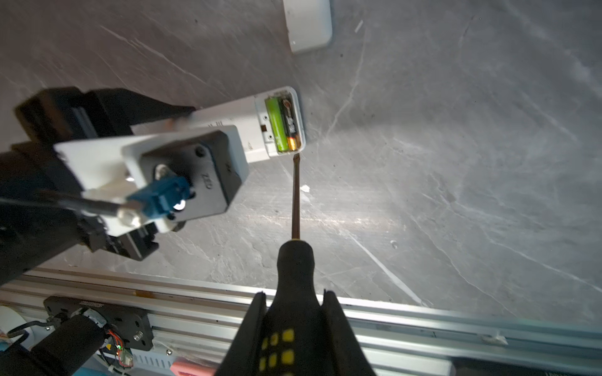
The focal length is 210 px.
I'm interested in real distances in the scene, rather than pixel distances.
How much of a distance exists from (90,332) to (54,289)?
0.114 meters

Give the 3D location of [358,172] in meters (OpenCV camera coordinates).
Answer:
(0.060, -0.008, 0.198)

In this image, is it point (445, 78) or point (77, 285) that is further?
point (77, 285)

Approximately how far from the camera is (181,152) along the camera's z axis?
0.083 metres

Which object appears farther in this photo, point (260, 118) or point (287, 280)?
point (260, 118)

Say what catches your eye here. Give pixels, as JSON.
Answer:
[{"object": "screwdriver", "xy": [295, 260]}]

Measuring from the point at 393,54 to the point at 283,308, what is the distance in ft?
0.605

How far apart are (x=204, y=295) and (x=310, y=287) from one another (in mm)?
267

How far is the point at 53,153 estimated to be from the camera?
0.113 meters

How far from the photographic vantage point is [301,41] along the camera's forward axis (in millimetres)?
168

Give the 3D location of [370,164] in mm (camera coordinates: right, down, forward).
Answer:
(70, -15, 193)

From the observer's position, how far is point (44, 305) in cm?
36.3

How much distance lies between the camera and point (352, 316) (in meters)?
0.250

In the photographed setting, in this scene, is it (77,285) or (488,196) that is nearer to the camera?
(488,196)

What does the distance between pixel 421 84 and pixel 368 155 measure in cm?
6.6

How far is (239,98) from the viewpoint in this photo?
7.91 inches

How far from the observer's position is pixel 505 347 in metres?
0.226

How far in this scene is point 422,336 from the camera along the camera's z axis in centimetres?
23.7
